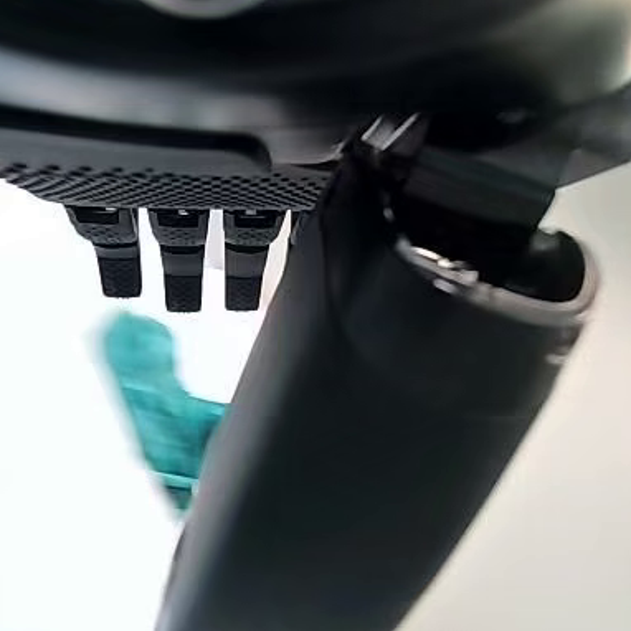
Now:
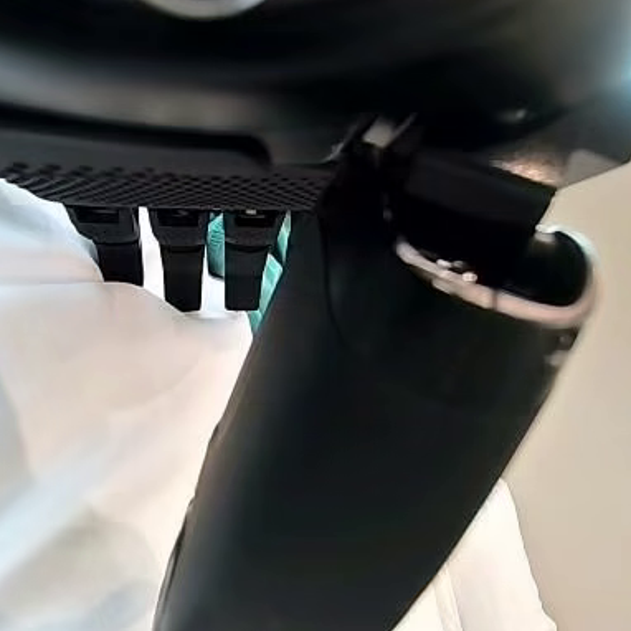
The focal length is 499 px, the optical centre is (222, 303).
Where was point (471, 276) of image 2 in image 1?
on the gripper
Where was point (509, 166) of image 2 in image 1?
on the gripper
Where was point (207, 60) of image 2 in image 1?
on the gripper
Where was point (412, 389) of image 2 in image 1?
on the gripper
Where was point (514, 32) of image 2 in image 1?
on the gripper
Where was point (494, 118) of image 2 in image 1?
on the gripper
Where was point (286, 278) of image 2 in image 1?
on the gripper
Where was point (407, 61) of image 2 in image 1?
on the gripper
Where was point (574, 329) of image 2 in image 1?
on the gripper
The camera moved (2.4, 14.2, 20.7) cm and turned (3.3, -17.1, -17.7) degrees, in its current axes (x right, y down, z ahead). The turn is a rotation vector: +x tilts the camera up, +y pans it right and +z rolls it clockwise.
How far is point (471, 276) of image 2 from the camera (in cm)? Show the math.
In image 1: it moves with the camera, so can't triangulate
Depth ≈ 5.4 cm
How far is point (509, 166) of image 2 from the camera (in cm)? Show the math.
In image 1: it moves with the camera, so can't triangulate
Depth ≈ 5.5 cm
